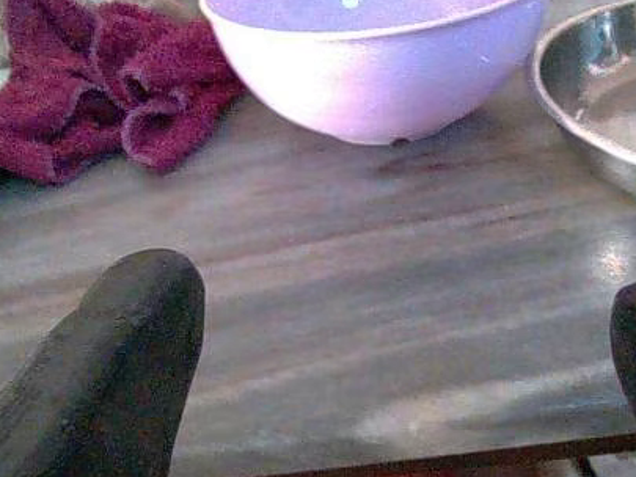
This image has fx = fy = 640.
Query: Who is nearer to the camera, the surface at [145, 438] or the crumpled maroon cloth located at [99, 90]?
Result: The surface at [145, 438].
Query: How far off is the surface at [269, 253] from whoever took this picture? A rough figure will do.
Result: 22 centimeters.
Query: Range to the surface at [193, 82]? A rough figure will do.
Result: 28 centimeters.
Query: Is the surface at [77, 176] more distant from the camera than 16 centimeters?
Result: Yes.
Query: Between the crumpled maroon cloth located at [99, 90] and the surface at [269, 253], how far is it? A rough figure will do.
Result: 12 centimeters.
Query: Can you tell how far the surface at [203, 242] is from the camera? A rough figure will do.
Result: 23 centimeters.
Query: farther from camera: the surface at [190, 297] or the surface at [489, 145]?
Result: The surface at [489, 145].
